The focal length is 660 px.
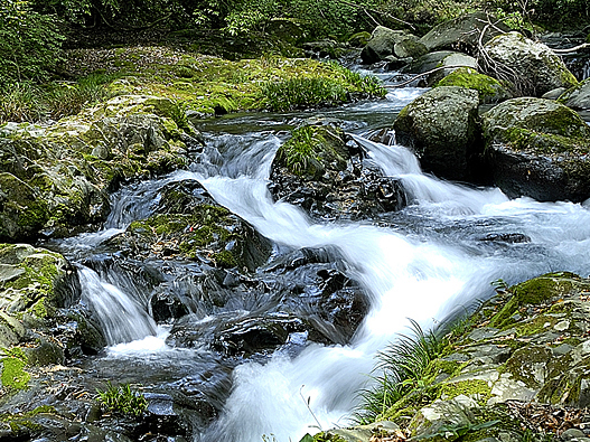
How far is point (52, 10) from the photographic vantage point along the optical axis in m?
14.7

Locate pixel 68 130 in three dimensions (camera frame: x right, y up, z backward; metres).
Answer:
(-3.24, 1.30, -9.01)

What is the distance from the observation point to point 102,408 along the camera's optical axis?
4.64m

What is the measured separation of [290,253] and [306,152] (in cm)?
231

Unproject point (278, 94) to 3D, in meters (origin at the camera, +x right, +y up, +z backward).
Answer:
(-0.39, 2.67, -13.78)

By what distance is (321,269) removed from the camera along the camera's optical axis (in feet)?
23.7

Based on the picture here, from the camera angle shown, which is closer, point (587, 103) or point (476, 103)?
point (476, 103)

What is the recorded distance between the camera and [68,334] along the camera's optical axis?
577cm

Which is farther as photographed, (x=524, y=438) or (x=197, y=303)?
(x=197, y=303)

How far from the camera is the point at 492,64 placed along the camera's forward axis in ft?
49.4

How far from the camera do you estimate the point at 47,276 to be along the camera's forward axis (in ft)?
20.2

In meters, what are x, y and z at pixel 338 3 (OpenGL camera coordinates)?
(1.20, 6.30, -19.09)

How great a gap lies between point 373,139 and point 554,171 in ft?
8.72

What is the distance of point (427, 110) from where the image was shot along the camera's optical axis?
995 centimetres

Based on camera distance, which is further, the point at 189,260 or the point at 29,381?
the point at 189,260

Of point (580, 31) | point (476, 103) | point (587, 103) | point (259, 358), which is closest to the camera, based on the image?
point (259, 358)

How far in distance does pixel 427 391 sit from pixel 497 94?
426 inches

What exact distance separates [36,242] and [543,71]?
11446 mm

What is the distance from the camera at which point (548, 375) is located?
4175 millimetres

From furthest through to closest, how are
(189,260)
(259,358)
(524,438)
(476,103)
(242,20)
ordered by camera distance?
1. (242,20)
2. (476,103)
3. (189,260)
4. (259,358)
5. (524,438)

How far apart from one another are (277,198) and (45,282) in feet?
12.6

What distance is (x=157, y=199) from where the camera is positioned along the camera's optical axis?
8355 mm

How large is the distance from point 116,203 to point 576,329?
5.69 m
